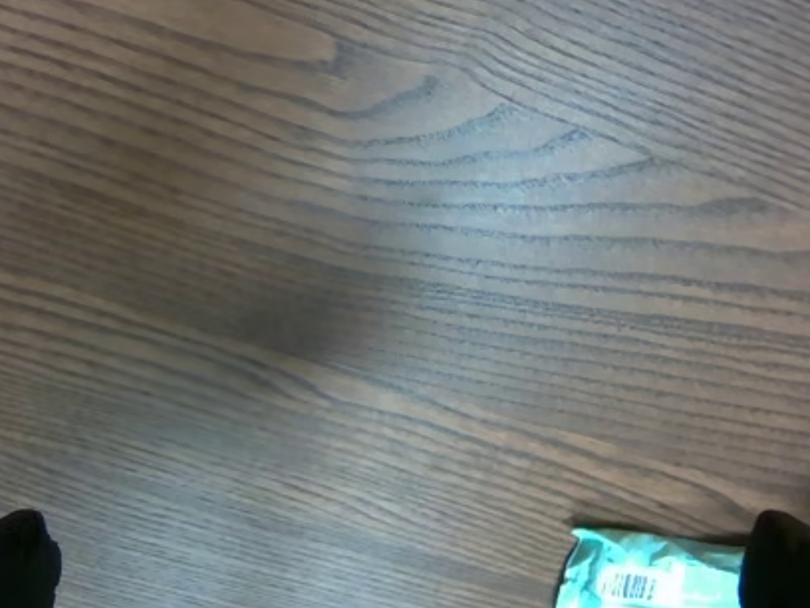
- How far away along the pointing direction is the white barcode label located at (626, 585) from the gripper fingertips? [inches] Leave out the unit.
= 5.7
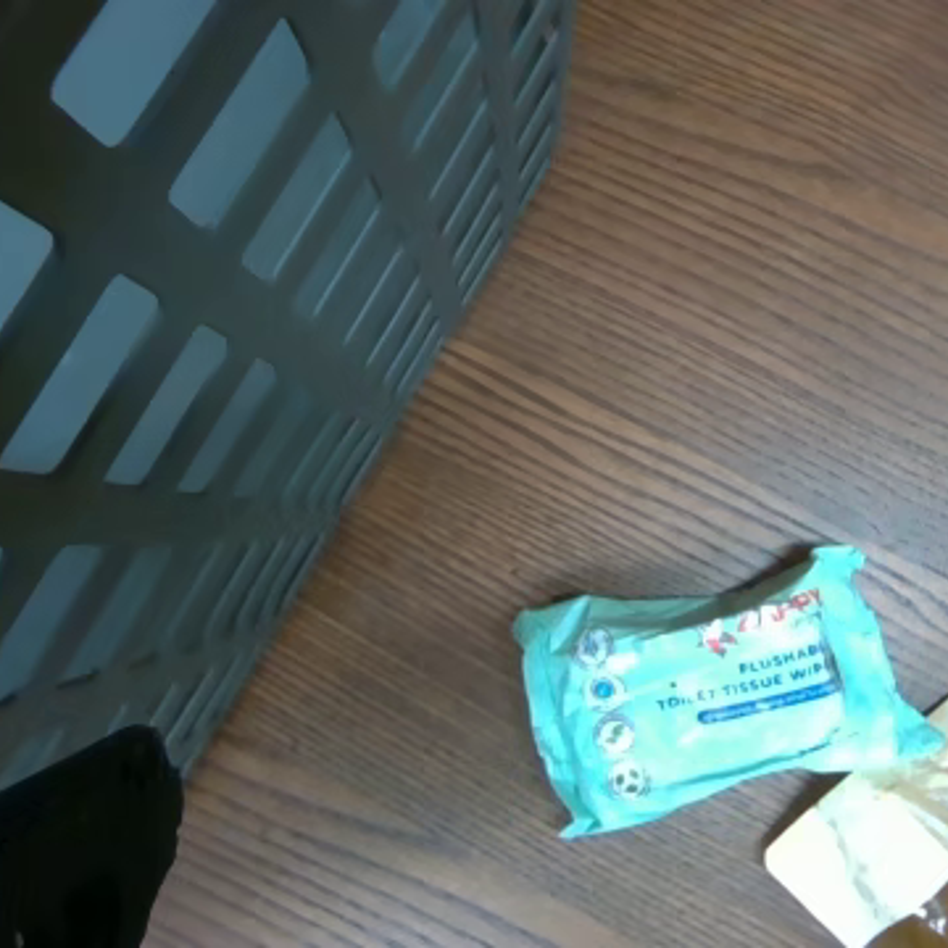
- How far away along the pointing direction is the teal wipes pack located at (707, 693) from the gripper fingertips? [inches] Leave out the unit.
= 5.7
